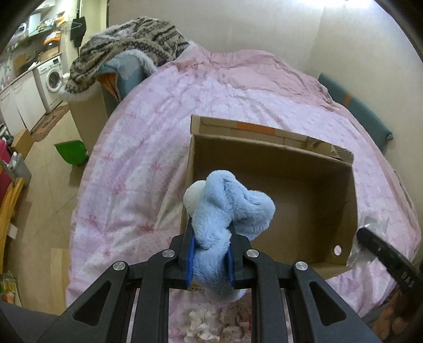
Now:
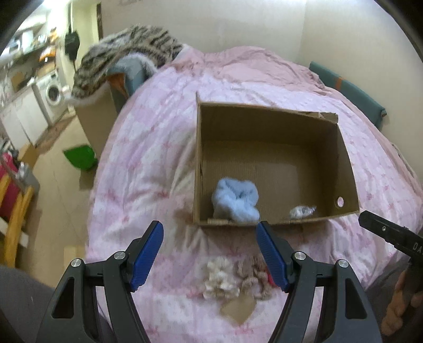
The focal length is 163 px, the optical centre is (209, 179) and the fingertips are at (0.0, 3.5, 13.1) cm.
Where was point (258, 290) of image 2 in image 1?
[238, 335]
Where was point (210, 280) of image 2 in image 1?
[191, 329]
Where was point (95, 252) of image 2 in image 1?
[77, 282]
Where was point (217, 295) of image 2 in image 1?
[197, 339]
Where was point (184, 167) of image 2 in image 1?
[172, 196]
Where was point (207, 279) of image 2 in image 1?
[188, 325]
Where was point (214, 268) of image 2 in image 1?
[196, 317]
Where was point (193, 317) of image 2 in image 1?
out of view
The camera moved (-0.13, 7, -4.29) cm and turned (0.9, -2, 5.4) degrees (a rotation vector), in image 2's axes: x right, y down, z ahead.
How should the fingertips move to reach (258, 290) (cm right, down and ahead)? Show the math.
Same point in image 1: (238, 335)
Lens distortion: too large to triangulate
Estimated depth ≈ 19.7 cm
Right of the camera ≈ 7.4 cm
Down from the camera ≈ 16.8 cm
Offset = (right, down, depth) − fingertips = (7.4, 16.8, 19.7) − (0.0, 3.5, 13.1) = (7.4, 13.3, 6.6) cm
Would closing now pinch that exact spot? no
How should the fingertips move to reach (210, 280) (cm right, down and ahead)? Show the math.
Same point in image 1: (191, 329)
Lens distortion: too large to triangulate
Estimated depth ≈ 19.0 cm
Right of the camera ≈ 0.1 cm
Down from the camera ≈ 13.7 cm
Offset = (right, down, depth) − fingertips = (0.1, 13.7, 19.0) − (0.0, 3.5, 13.1) = (0.1, 10.2, 5.9) cm
Would closing now pinch that exact spot? no
